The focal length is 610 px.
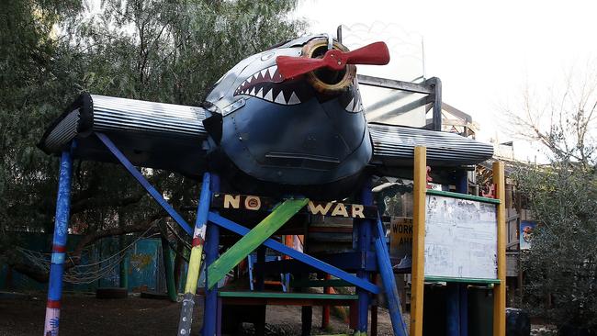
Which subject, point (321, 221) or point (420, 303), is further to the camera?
point (321, 221)

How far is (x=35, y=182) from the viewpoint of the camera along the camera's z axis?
32.0ft

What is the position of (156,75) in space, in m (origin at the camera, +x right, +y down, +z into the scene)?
(-2.26, -1.47, 9.69)

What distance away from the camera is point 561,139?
1092cm

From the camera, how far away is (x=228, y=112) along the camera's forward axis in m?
5.99

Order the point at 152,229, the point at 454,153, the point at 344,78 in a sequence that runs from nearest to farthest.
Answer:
1. the point at 344,78
2. the point at 454,153
3. the point at 152,229

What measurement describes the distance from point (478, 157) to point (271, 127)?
2744 millimetres

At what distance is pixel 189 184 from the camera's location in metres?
10.2

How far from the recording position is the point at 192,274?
5504mm

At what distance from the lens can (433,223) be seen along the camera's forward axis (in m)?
6.27

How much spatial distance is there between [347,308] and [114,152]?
8820 mm

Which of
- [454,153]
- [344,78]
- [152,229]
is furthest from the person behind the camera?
[152,229]

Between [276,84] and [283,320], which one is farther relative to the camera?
[283,320]

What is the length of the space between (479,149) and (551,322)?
4551 mm

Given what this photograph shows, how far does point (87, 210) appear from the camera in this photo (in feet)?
36.8

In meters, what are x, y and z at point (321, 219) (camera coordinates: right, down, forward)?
(0.30, 0.70, 8.17)

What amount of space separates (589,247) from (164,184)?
6.88m

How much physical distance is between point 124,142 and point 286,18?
17.8 feet

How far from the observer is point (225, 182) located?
248 inches

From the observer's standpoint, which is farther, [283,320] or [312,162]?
[283,320]

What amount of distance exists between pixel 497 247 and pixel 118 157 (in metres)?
4.17

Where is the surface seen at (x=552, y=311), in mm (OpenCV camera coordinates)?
(4104, 2323, 9812)

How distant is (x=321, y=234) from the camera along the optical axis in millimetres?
7887
